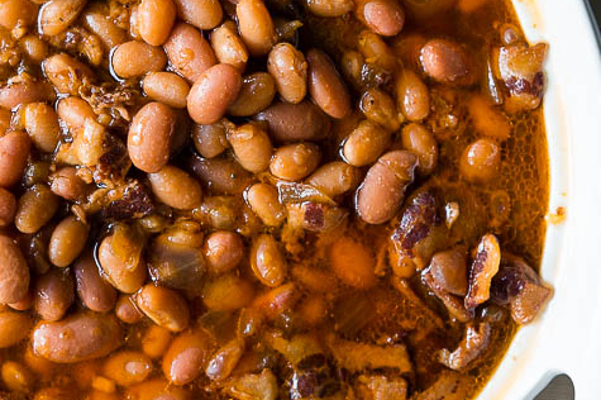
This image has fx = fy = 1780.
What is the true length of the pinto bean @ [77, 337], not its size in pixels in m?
0.018 m
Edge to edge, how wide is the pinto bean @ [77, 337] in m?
0.009 m
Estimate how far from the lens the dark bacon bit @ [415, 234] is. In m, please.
0.356 m
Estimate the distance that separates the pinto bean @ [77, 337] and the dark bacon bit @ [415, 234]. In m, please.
0.071 m
